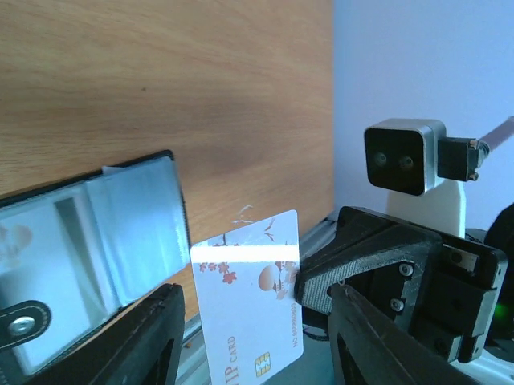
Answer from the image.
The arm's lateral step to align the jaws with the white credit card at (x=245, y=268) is 0.2 inches left.
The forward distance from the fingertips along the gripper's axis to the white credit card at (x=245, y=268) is 1.4 inches.
